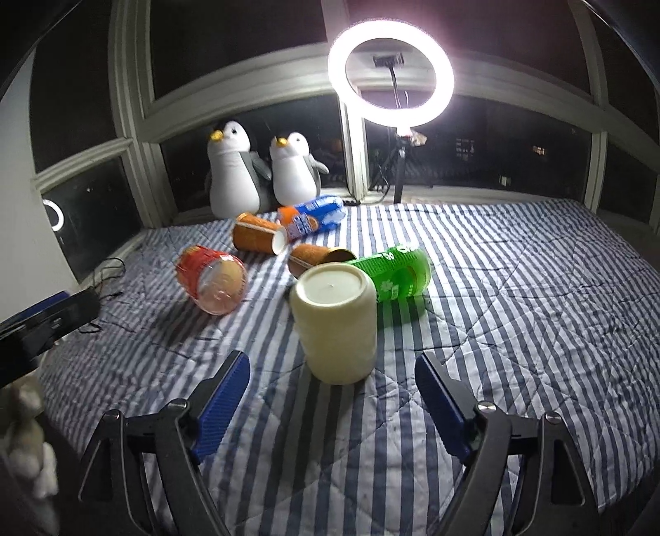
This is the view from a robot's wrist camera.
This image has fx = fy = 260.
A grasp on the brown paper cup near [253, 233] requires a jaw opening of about 0.060 metres.
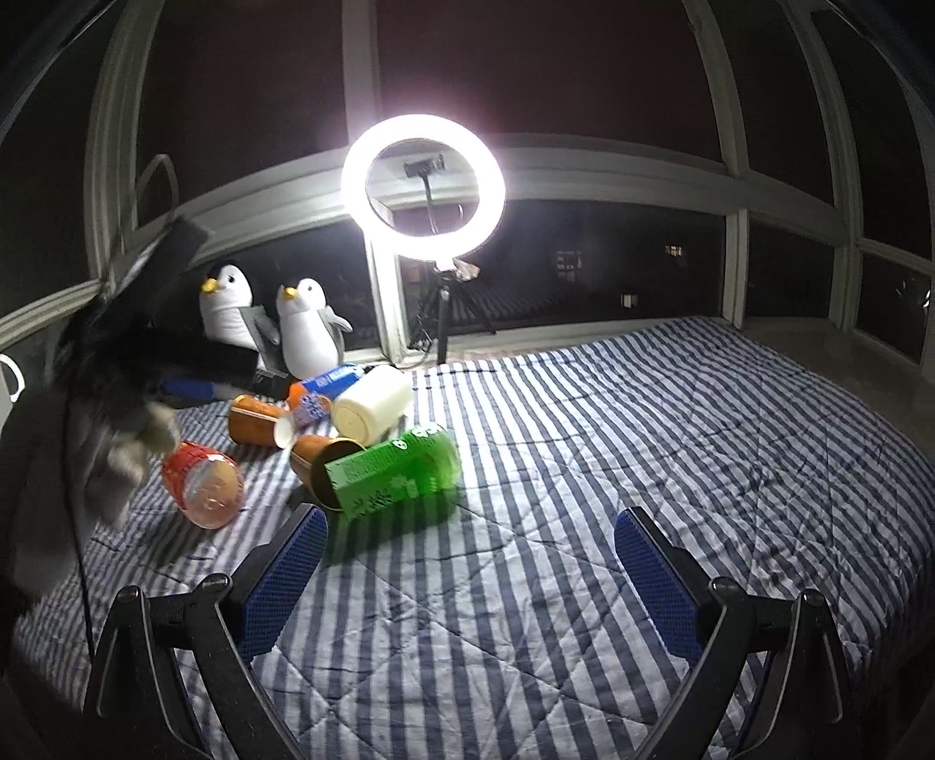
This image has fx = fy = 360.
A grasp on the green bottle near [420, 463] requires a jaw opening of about 0.058 metres.
